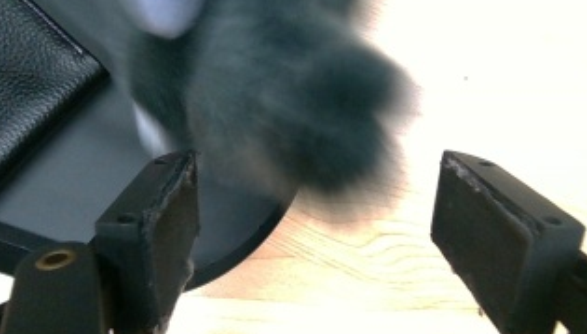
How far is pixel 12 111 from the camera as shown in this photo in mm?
163

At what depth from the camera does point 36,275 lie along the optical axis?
6.4cm

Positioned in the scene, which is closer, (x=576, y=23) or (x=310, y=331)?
(x=310, y=331)

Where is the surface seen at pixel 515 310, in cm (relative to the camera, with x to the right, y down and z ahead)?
(4.1, 2.7, 7.6)

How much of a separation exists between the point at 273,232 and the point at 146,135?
0.08m

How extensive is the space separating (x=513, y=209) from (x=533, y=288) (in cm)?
1.4

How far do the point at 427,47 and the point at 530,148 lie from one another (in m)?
0.08

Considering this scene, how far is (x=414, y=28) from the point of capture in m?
0.21

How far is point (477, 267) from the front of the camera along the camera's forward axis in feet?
0.29

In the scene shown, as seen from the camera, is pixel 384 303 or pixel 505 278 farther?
pixel 384 303

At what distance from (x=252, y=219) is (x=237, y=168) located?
0.082 ft

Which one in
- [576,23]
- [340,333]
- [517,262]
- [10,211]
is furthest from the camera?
[576,23]

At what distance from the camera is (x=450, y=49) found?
0.21m

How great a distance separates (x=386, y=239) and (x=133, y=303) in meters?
0.16

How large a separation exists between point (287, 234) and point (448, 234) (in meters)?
0.11

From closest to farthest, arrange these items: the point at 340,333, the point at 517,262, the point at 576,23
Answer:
the point at 517,262
the point at 340,333
the point at 576,23

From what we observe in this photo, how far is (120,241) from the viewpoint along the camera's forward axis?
0.07 m

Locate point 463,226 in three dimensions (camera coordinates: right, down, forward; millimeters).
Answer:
(39, 14, 94)

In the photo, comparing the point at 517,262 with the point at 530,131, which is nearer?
the point at 517,262

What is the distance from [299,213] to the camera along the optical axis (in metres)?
0.20

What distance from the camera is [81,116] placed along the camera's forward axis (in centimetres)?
18.3

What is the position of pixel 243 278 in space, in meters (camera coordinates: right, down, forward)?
(-0.025, 0.055, 0.197)

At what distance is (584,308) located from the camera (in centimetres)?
6.8
